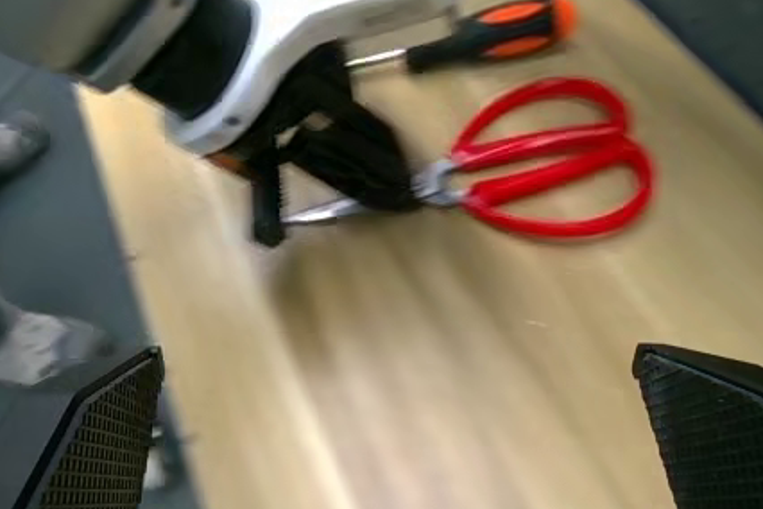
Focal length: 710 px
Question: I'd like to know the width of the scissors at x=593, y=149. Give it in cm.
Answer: Around 8.8 centimeters, I'd say.

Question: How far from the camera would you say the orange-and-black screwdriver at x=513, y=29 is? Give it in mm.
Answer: Looks like 347 millimeters.

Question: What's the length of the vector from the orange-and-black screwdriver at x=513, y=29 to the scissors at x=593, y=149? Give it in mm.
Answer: Around 76 millimeters.

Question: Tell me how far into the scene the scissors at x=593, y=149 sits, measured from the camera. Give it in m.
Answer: Estimated at 0.322 meters.

